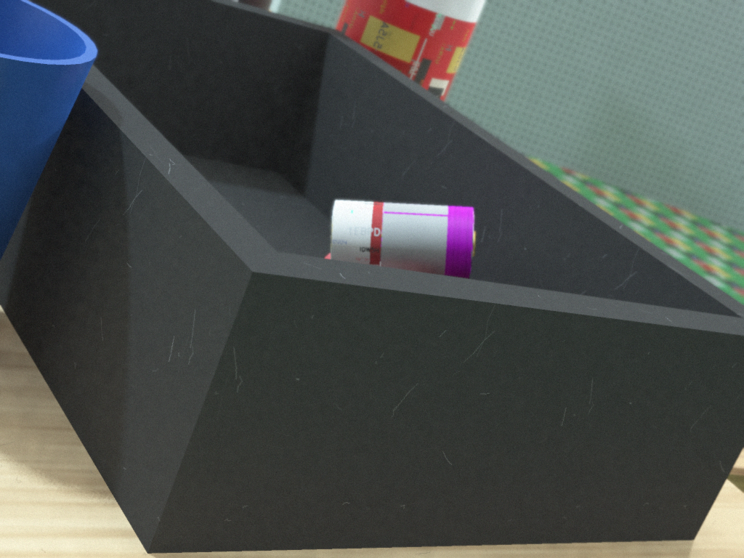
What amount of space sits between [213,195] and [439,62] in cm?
32.1

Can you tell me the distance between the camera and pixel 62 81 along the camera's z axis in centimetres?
32.3

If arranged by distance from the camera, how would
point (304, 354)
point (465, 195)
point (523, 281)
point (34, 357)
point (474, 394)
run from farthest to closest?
point (465, 195), point (523, 281), point (34, 357), point (474, 394), point (304, 354)

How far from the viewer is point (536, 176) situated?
1.577ft

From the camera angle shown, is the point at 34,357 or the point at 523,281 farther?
the point at 523,281

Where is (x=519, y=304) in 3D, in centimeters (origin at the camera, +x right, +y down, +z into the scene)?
(3.7, 0.7, 32.8)

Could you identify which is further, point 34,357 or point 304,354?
point 34,357

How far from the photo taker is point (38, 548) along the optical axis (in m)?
0.289

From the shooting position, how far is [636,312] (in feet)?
1.187

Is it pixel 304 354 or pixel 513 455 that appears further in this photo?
pixel 513 455

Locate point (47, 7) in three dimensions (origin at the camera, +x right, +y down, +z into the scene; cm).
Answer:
(-13.3, -11.1, 52.8)

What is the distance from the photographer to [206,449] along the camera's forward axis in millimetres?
296

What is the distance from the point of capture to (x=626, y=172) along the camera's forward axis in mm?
4194

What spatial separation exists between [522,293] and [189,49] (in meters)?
0.281

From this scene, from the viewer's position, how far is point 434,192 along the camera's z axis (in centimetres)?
52.7

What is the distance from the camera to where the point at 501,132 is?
410.7 cm

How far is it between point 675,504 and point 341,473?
0.135m

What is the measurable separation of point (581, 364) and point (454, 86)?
147.50 inches

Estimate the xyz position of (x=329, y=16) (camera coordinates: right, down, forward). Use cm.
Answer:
(-12.9, -79.9, 392.4)

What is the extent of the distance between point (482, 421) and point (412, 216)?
130 mm

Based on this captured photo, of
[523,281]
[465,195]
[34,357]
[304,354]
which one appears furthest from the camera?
[465,195]

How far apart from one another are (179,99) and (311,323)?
0.307 meters

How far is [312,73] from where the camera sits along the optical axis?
607 mm
